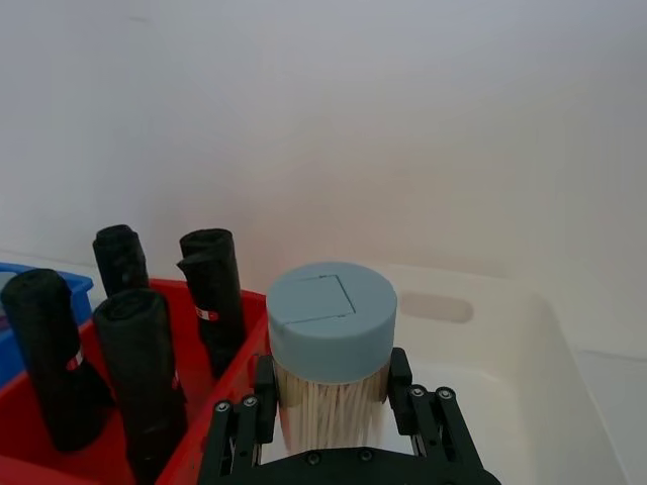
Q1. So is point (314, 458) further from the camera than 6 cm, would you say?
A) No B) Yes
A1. B)

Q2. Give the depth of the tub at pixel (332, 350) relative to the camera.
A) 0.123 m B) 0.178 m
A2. A)

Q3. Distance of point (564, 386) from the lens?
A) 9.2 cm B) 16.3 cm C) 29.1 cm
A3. C)

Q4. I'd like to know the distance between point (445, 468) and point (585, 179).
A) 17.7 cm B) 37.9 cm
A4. B)

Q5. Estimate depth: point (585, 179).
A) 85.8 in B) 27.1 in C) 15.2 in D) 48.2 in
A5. C)

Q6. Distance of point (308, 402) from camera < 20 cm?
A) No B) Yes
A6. B)

